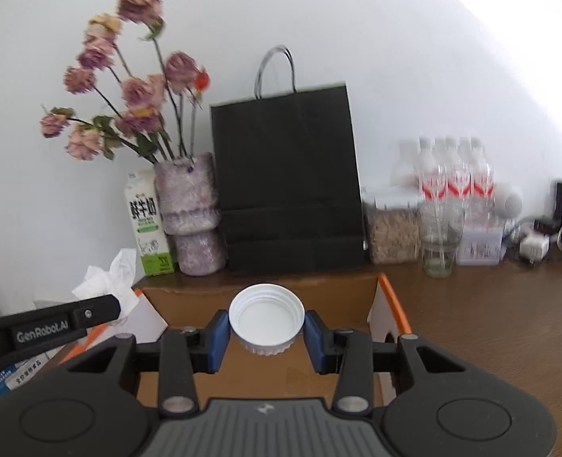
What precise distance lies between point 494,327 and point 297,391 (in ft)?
0.88

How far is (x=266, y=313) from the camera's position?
0.467ft

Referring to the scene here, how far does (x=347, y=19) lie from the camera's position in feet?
1.66

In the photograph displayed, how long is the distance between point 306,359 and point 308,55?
0.56m

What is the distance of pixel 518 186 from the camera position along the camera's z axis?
0.54 metres

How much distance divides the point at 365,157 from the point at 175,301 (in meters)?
0.45

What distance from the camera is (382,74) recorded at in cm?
53.2

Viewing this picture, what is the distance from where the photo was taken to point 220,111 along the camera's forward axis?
515 millimetres

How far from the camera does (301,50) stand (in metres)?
0.54

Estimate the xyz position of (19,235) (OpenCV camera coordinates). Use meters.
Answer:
(-1.020, 0.009, 0.827)

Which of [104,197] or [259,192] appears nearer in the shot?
[259,192]

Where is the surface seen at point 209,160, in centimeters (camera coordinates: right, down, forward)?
(-14.0, -13.5, 56.5)

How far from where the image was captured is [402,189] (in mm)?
558

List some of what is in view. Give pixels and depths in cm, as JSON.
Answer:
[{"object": "black bag", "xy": [286, 174], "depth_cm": 51.9}, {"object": "cardboard box", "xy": [262, 374], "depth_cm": 30.2}, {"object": "white lid", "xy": [266, 314], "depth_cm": 14.2}]

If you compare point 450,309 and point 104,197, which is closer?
point 450,309

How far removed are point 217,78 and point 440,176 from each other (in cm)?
50.8

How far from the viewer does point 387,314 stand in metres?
0.29

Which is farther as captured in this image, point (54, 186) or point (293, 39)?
point (54, 186)
